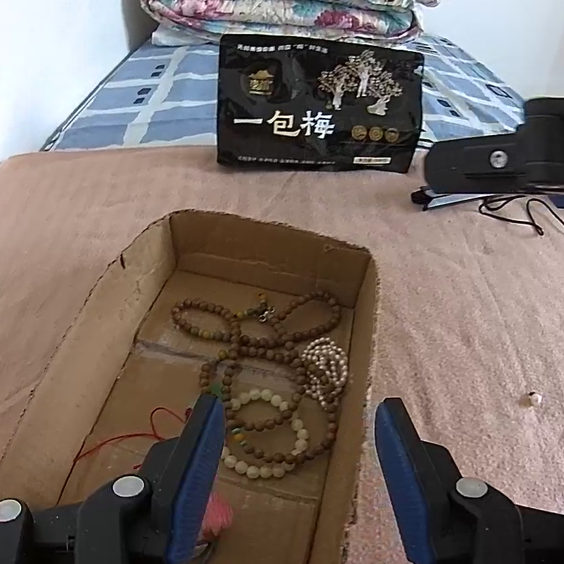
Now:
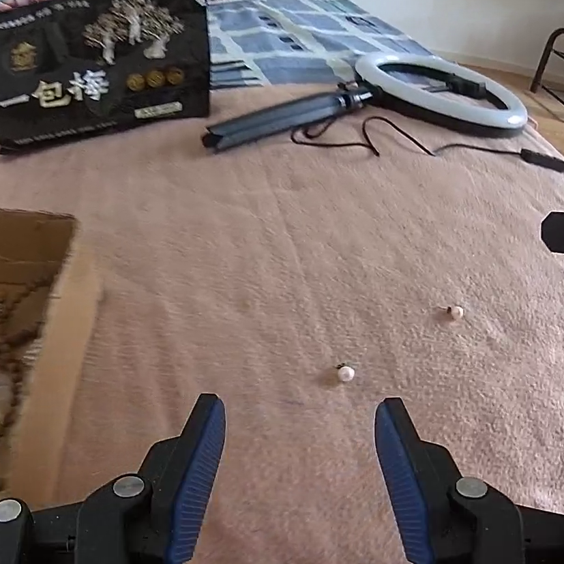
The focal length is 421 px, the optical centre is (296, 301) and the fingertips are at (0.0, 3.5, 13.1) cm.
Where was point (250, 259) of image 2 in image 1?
[467, 306]
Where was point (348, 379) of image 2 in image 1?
[536, 403]
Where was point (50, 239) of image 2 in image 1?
[335, 262]
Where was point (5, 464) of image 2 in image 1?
[290, 443]
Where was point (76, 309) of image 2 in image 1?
[371, 325]
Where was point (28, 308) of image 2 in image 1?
[301, 314]
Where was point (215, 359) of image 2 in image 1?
[452, 377]
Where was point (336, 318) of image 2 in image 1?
[527, 359]
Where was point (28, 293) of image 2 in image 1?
[304, 302]
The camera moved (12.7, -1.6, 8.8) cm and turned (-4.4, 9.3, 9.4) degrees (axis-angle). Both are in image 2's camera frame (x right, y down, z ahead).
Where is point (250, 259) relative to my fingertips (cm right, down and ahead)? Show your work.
Match in image 1: (467, 306)
Lens distortion: too large to triangulate
Depth: about 30.0 cm
Right of the camera = (x - centre x) * depth / focal length = (250 - 296) * 30.0 / 421 = -3.3 cm
Down from the camera = (y - centre y) * depth / focal length = (259 - 301) * 30.0 / 421 = -3.0 cm
Offset = (right, down, depth) - fingertips = (-3.3, -3.0, 30.0) - (0.0, 3.5, 13.1) = (-3.3, -6.5, 16.9) cm
If I closed now, would that point be between the fingertips? no
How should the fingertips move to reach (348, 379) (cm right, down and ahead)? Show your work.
Match in image 1: (536, 403)
Lens distortion: too large to triangulate
Depth: about 24.6 cm
Right of the camera: about 3.1 cm
Down from the camera: about 4.7 cm
Offset = (right, down, depth) - fingertips = (3.1, 4.7, 24.6) - (0.0, 3.5, 13.1) = (3.1, 1.2, 11.5) cm
If I closed now, would that point be between the fingertips? no
